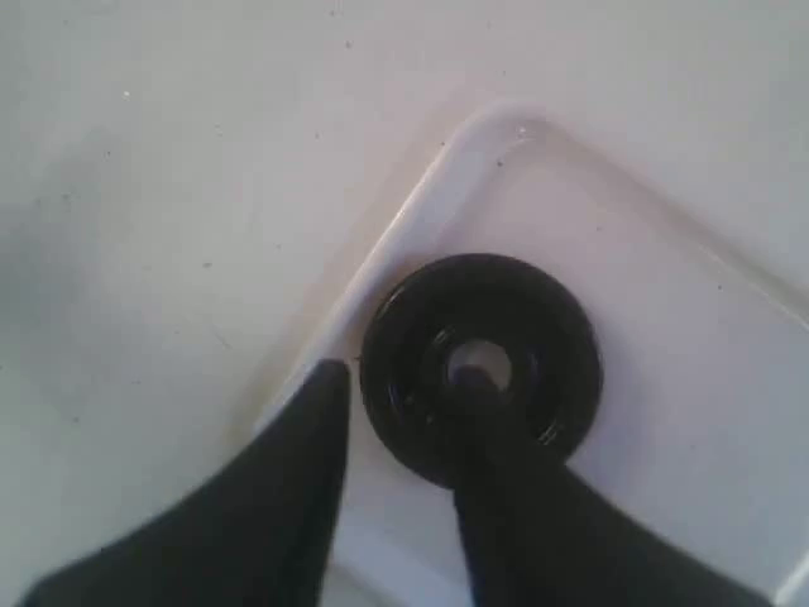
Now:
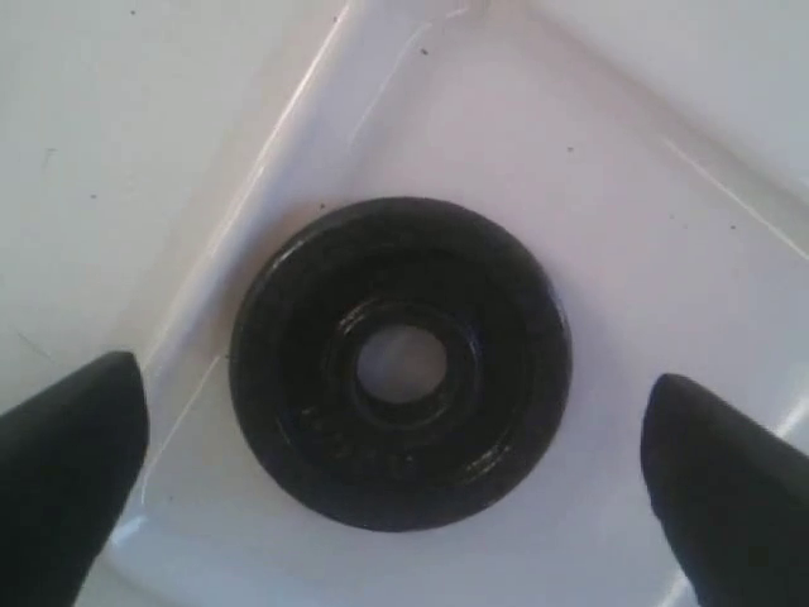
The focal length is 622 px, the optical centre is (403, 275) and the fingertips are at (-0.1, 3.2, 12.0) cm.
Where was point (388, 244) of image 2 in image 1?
[474, 283]
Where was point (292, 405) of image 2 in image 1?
[400, 394]
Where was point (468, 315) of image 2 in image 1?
[528, 338]
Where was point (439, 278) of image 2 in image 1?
[508, 308]
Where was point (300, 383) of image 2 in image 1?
[408, 376]
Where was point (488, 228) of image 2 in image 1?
[544, 278]
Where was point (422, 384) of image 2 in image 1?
[494, 383]
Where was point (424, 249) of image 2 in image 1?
[499, 287]
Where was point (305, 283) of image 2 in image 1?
[416, 307]
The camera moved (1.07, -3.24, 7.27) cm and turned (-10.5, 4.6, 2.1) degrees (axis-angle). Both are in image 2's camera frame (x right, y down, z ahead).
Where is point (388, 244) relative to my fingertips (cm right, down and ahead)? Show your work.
Match in image 1: (474, 283)
Lens distortion: small
With the camera's turn undone = (474, 283) rotated by (10.5, -4.6, -2.1) degrees = (422, 167)
Parallax in y = 167 - 244 = -77 px
Pixels from centre = 167 - 275 = -108 px
Depth = (focal length * move down - pixels from centre * move ahead) / parallax = (622 * (-3.24) - (-108) * 7.27) / (-77) = (-2015.28 - (-785.16)) / (-77) = -1230.12 / (-77) = 16.0 cm
Right of the camera = (x - centre x) * depth / focal length = (388 - 403) * 16.0 / 622 = -0.4 cm
Down from the camera = (y - centre y) * depth / focal length = (244 - 275) * 16.0 / 622 = -0.8 cm
Offset = (right, down, depth) - fingertips = (-0.4, -0.8, 16.0) - (-0.1, 3.2, 12.0) = (-0.3, -4.0, 4.0) cm
Between the fingers? no
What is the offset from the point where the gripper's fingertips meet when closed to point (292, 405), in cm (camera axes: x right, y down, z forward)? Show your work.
Match in image 1: (400, 394)
Lens distortion: small
With the camera's turn undone = (400, 394) rotated by (10.5, -4.6, -2.1) degrees = (353, 280)
Parallax in y = 280 - 405 = -125 px
Pixels from centre = 280 - 275 = 5 px
Depth = (focal length * move down - pixels from centre * move ahead) / parallax = (622 * (-3.24) - 5 * 7.27) / (-125) = (-2015.28 - 36.35) / (-125) = -2051.63 / (-125) = 16.4 cm
Right of the camera = (x - centre x) * depth / focal length = (292 - 403) * 16.4 / 622 = -2.9 cm
Down from the camera = (y - centre y) * depth / focal length = (405 - 275) * 16.4 / 622 = 3.4 cm
Offset = (right, down, depth) - fingertips = (-2.9, 3.4, 16.4) - (-0.1, 3.2, 12.0) = (-2.8, 0.2, 4.4) cm
Between the fingers? no
